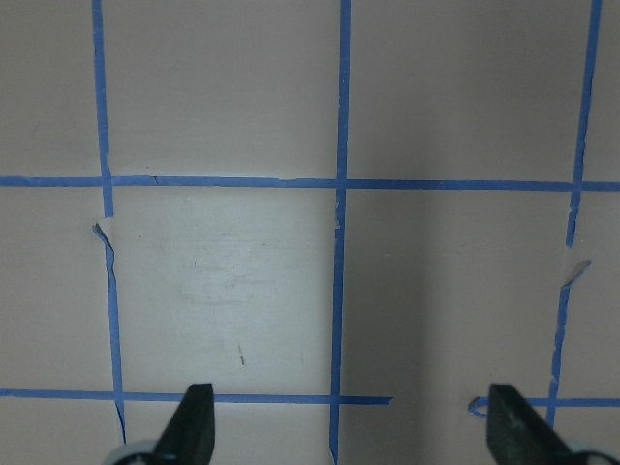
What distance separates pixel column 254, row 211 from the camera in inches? 18.4
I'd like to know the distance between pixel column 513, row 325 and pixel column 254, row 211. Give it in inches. 12.0
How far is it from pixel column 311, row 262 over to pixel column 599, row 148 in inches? 12.4
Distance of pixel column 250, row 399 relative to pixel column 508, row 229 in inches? 13.2
